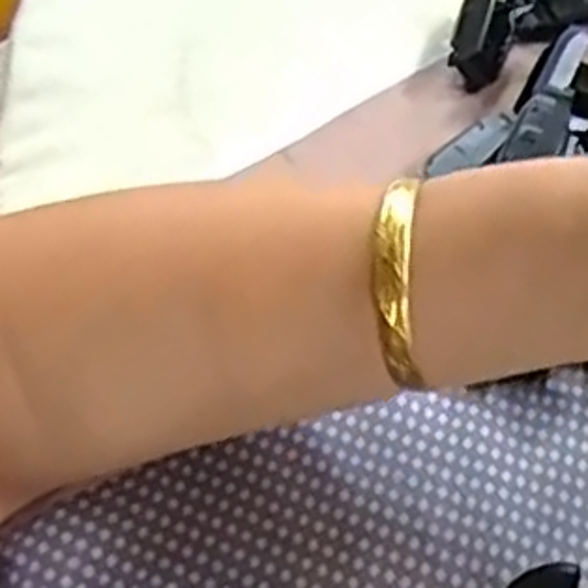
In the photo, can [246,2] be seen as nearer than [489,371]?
No

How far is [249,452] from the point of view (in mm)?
332

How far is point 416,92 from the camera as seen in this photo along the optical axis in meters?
0.399

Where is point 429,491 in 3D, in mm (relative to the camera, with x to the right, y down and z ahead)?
(40, 58, 320)

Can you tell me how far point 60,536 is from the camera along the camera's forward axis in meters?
0.326

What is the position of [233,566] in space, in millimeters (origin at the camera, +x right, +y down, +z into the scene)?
(-17, 77, 316)

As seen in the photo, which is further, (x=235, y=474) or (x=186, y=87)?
(x=186, y=87)

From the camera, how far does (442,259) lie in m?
0.257

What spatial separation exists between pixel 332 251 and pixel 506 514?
10.1 cm

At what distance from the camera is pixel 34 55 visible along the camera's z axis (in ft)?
1.427

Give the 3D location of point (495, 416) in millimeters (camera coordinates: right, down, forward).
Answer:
(61, 37, 331)

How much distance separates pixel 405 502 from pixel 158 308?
0.329ft

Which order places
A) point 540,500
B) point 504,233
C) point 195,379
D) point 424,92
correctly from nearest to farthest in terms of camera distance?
1. point 504,233
2. point 195,379
3. point 540,500
4. point 424,92

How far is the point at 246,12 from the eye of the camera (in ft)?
1.424

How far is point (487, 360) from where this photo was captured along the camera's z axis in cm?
26.9

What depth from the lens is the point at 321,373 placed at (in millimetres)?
278

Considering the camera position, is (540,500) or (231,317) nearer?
(231,317)

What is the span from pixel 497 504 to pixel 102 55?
0.771ft

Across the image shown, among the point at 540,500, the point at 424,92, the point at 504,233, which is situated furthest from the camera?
the point at 424,92

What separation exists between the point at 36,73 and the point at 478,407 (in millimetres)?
216

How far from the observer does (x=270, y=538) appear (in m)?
0.319

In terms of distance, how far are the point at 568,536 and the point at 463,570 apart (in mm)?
32

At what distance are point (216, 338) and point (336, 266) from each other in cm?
3.4
